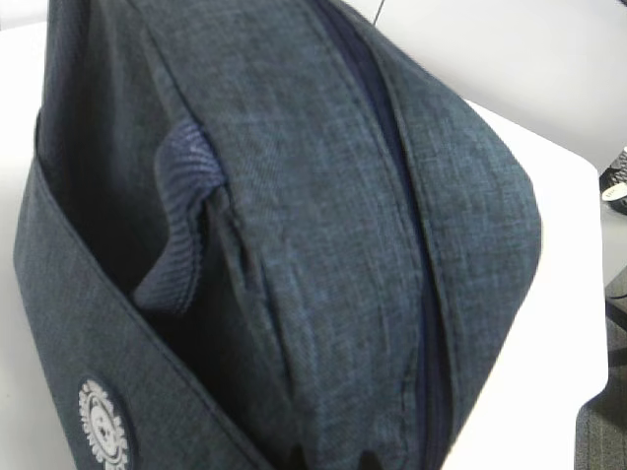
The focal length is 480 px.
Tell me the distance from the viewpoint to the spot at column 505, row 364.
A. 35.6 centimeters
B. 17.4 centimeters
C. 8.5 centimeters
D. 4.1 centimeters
A
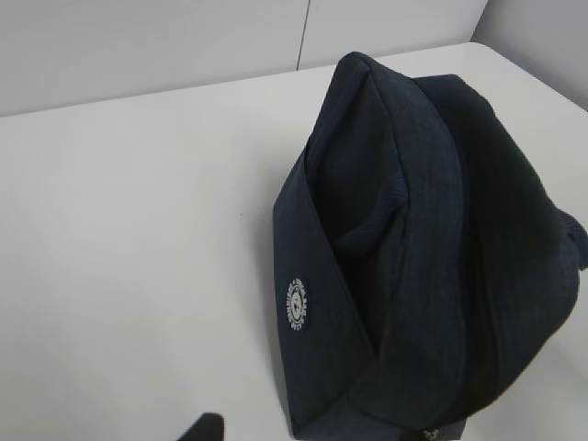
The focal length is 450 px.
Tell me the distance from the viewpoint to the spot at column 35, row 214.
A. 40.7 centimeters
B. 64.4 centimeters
A
